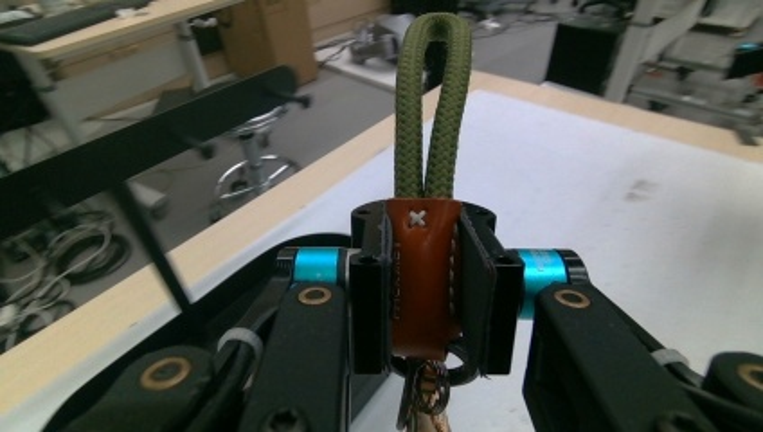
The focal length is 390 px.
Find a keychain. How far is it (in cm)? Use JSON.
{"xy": [427, 270], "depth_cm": 9.0}
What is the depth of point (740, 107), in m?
1.93
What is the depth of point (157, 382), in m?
0.05
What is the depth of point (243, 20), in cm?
203.2
